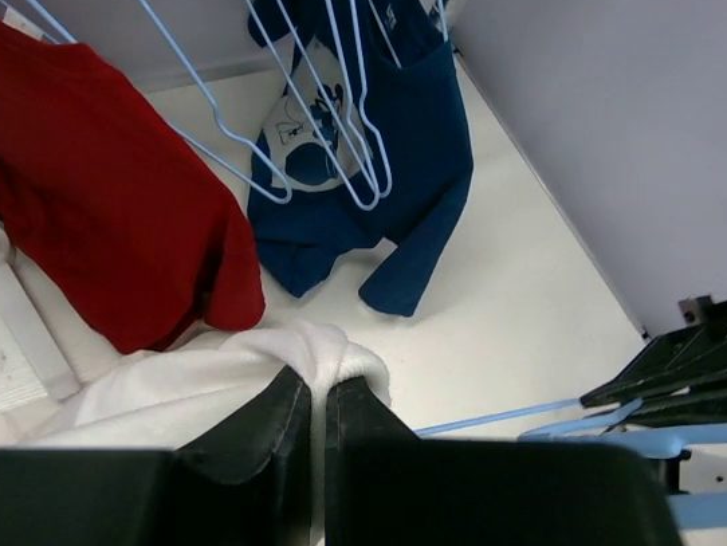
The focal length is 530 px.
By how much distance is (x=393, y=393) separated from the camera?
655 millimetres

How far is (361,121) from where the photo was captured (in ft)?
2.054

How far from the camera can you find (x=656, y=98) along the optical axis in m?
0.768

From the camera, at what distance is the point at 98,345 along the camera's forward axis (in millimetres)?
557

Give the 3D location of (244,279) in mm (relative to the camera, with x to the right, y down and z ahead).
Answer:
(-113, 7, 496)

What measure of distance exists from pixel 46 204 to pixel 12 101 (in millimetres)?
180

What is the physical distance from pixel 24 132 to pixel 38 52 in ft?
0.412

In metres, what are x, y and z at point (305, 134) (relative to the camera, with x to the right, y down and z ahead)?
(-0.080, -0.187, 0.718)

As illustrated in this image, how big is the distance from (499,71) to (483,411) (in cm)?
61.6

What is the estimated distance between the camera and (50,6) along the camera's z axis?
1.875ft

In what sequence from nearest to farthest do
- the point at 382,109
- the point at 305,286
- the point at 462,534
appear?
the point at 462,534
the point at 382,109
the point at 305,286

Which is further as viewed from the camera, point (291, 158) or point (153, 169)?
point (291, 158)

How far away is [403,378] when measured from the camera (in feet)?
2.192

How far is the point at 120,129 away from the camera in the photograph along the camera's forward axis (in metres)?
0.368

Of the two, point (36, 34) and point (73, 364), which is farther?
point (73, 364)

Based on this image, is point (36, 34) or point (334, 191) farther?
point (334, 191)

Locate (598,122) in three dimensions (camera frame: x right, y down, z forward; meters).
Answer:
(0.370, -0.236, 0.848)

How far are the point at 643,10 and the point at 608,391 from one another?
700 mm

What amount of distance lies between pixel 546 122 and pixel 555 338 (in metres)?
0.383

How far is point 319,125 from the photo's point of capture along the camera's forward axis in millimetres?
722

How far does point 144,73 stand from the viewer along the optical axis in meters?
0.716

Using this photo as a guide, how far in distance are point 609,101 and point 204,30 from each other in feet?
1.984

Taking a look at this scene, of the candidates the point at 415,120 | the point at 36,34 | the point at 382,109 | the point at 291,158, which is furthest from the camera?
the point at 291,158
